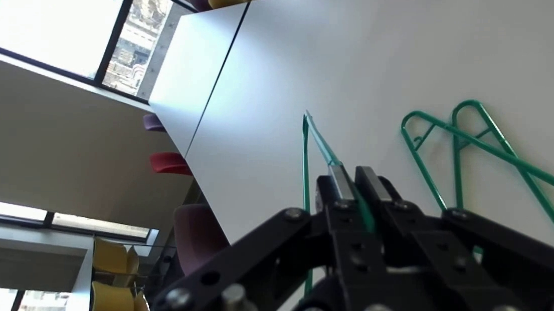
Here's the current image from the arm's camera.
| the spot at pixel (167, 98) z-depth | 2.32m |
| the spot at pixel (86, 105) z-depth | 3.14m |
| the spot at pixel (168, 8) z-depth | 3.50m |
| the spot at pixel (122, 221) z-depth | 3.59m |
| the spot at pixel (273, 7) z-depth | 1.26m |
| the spot at pixel (210, 158) z-depth | 1.32m |
| camera-to-spot at pixel (46, 5) distance | 3.05m |
| distance the spot at pixel (122, 221) to the spot at pixel (273, 7) | 3.07m |
